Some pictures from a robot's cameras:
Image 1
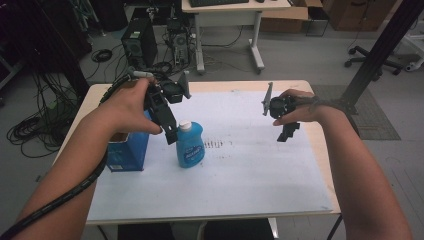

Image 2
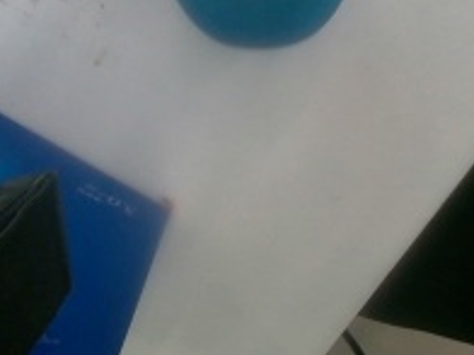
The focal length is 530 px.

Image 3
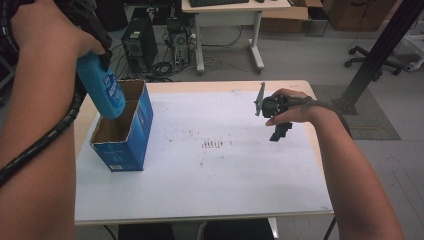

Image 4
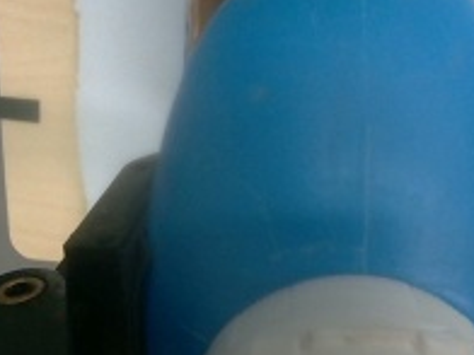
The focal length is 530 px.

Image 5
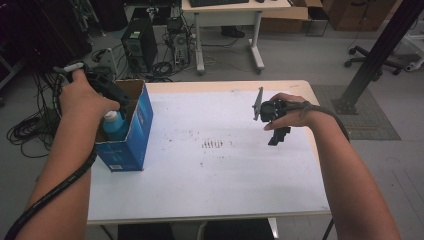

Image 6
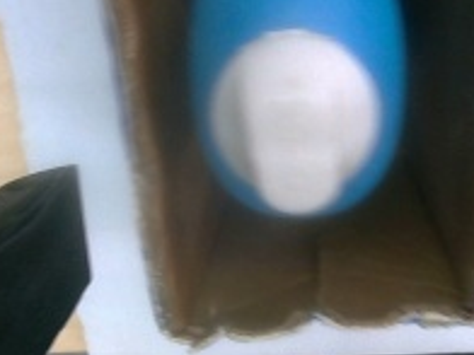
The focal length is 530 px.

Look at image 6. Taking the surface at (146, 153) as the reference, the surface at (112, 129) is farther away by 177 millimeters.
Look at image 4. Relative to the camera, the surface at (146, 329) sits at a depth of 80 millimeters.
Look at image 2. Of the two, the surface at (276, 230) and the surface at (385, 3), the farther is the surface at (276, 230).
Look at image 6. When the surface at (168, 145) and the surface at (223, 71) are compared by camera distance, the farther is the surface at (168, 145).
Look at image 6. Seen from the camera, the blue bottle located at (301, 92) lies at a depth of 94 millimeters.
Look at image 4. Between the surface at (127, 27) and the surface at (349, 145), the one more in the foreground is the surface at (349, 145).
